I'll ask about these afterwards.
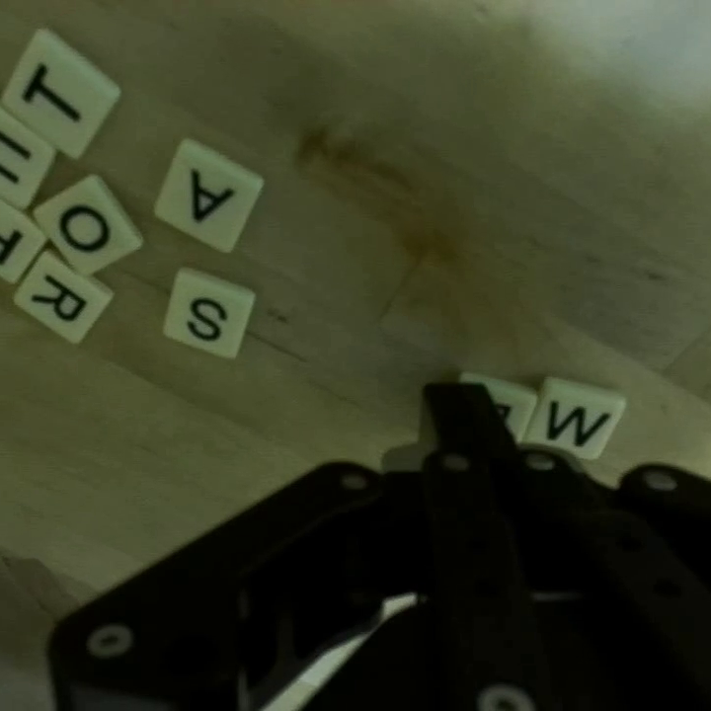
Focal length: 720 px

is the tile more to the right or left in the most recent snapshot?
Left.
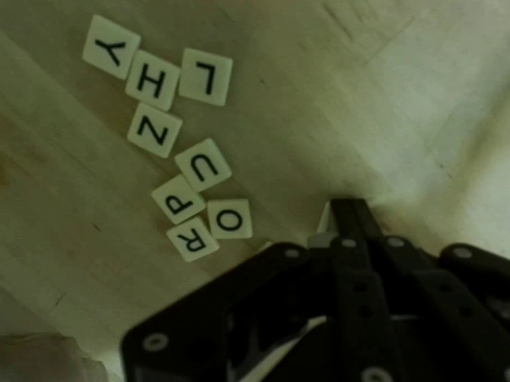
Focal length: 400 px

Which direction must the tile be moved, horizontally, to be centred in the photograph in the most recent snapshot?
Right.
